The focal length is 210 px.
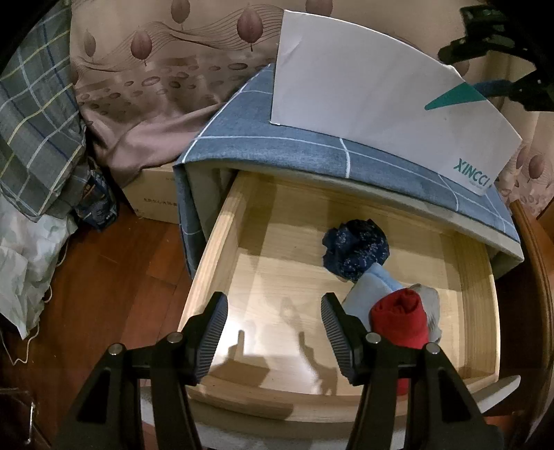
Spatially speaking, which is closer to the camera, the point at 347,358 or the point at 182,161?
the point at 347,358

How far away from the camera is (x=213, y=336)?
0.09 m

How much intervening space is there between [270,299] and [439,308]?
0.750 feet

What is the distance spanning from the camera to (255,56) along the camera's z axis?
1.131 feet

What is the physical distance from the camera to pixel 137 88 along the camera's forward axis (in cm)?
37.2

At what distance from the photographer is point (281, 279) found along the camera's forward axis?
0.25m

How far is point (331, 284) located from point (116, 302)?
1.993ft

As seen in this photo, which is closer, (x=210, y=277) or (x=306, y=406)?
(x=306, y=406)

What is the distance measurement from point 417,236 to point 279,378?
1.008 feet

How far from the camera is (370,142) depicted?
0.581ft

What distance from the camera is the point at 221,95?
17.12 inches

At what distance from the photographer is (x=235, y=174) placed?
237 mm

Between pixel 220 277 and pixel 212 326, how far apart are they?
0.369 ft

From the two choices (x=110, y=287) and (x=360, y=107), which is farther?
(x=110, y=287)

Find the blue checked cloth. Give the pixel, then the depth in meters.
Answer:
[312, 152], 0.150 meters

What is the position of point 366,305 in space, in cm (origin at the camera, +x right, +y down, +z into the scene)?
(9.6, 6.9, 19.7)

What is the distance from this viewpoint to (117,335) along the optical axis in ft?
1.45

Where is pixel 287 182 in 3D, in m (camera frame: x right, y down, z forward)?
(0.022, -0.087, 0.324)
